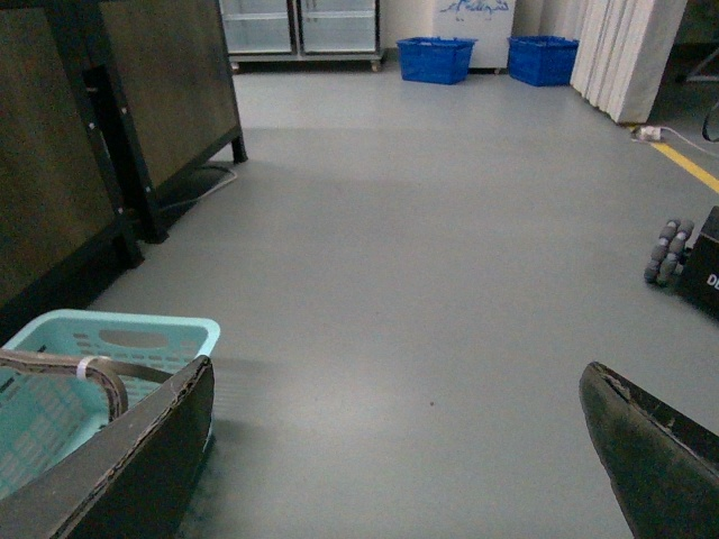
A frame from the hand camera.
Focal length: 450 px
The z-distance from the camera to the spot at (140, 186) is 112.0 centimeters.
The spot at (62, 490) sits 6.2 centimeters from the camera.
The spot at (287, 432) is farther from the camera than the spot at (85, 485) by 61.6 centimeters.
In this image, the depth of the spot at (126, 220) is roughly 108.0 centimeters.
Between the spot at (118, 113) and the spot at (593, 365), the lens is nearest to the spot at (593, 365).
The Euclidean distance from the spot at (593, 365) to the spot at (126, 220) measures 117.1 centimeters.
